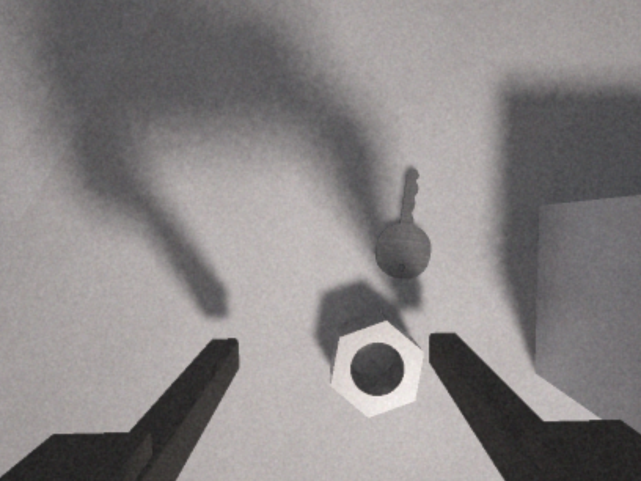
I'd like the distance from the camera to the nut at x=380, y=385.
(A) 34.0 cm (B) 72.3 cm (C) 16.0 cm
Answer: (C) 16.0 cm
I'd like the distance from the camera to the key at x=404, y=239.
(A) 32.1 cm (B) 16.6 cm (C) 62.3 cm
Answer: (B) 16.6 cm
I'd like the distance from the camera to point x=530, y=2.
(A) 24.0 cm (B) 11.0 cm (C) 35.5 cm (D) 16.3 cm
Answer: (D) 16.3 cm
